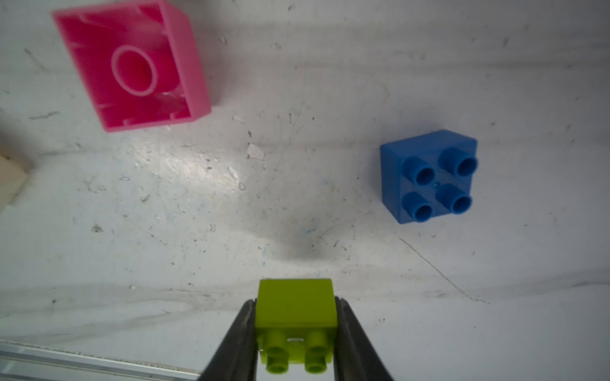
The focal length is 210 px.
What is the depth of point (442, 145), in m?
0.088
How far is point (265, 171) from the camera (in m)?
0.105
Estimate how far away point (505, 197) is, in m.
0.118
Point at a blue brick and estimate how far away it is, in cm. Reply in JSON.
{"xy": [429, 164], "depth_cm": 8.5}
